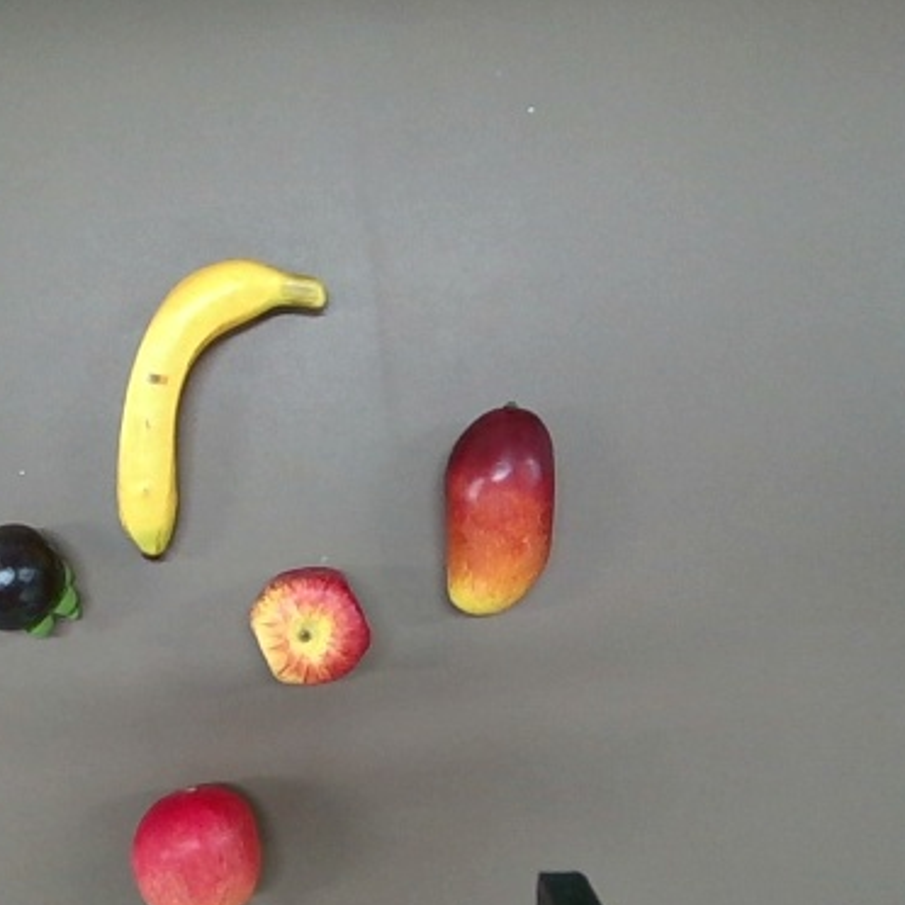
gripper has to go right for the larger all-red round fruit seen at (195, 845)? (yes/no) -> No
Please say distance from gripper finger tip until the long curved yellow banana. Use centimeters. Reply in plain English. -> The Euclidean distance from the gripper fingertips to the long curved yellow banana is 41.9 cm.
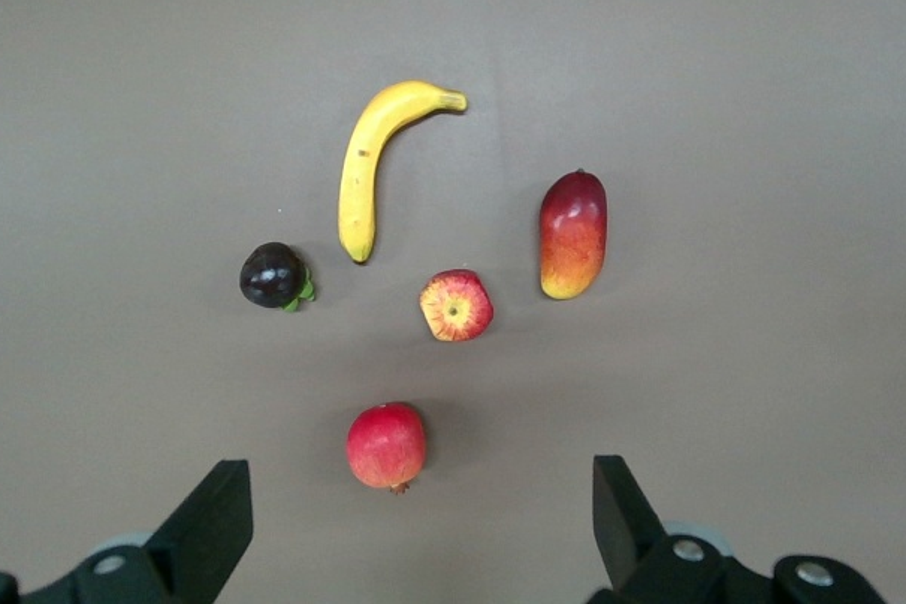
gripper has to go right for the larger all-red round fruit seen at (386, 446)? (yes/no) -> No
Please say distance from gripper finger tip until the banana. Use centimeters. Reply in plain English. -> The Euclidean distance from the gripper fingertips to the banana is 41.9 cm.
